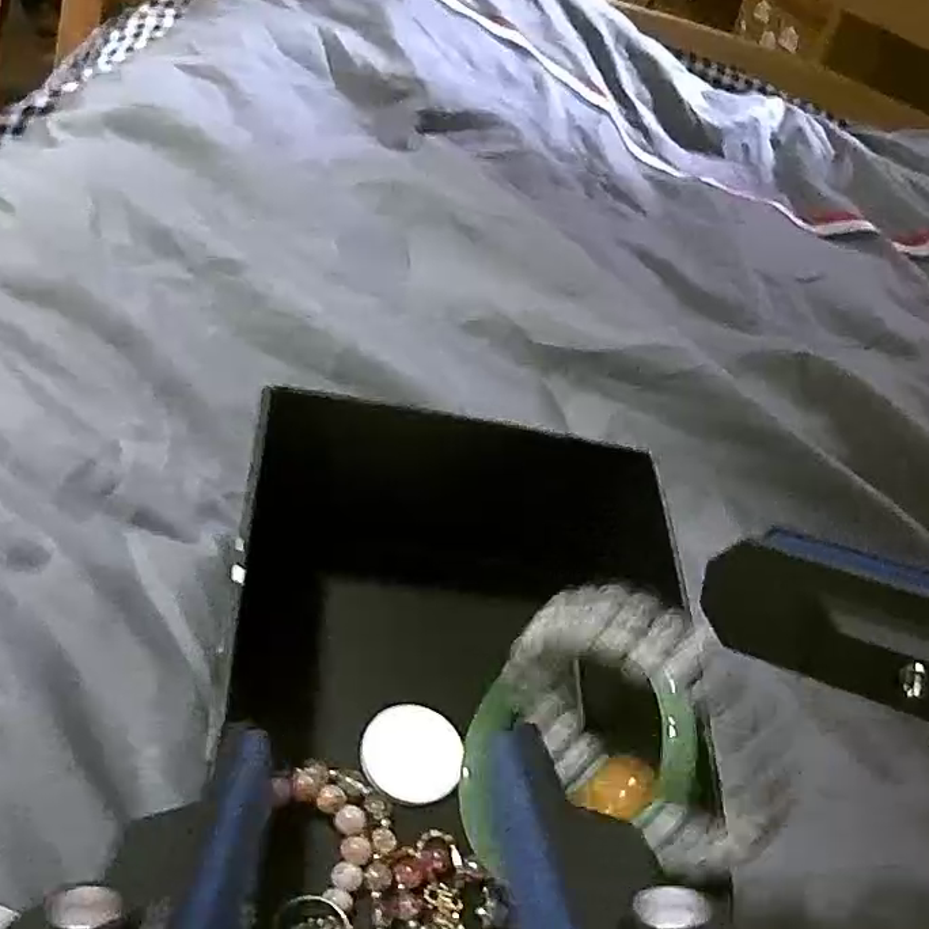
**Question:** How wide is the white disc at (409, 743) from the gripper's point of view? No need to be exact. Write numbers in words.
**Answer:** three centimetres

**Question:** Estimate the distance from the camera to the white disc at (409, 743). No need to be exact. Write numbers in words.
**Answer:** twenty-four centimetres

